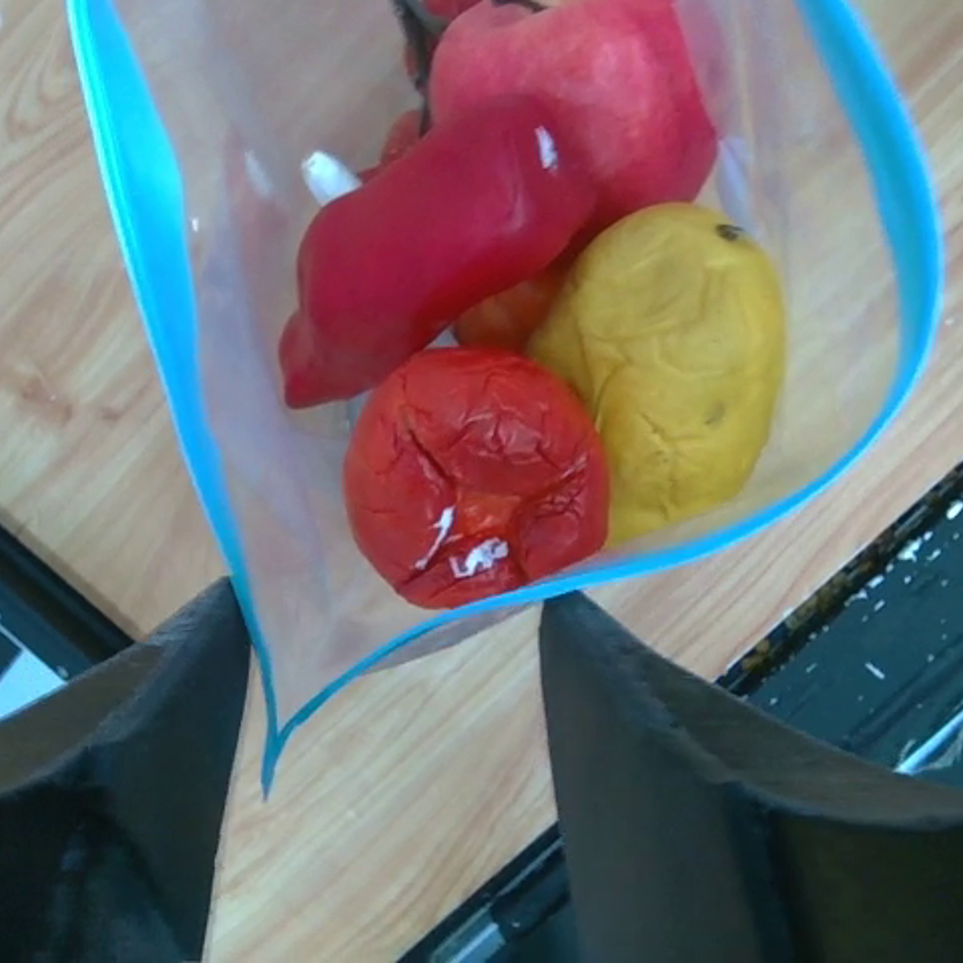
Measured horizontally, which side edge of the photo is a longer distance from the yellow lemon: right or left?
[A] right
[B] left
B
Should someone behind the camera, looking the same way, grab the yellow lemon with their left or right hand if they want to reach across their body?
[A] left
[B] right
A
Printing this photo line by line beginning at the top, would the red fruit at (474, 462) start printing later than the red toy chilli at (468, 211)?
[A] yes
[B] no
A
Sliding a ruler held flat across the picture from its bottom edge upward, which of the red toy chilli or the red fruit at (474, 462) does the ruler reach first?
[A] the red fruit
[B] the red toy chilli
A
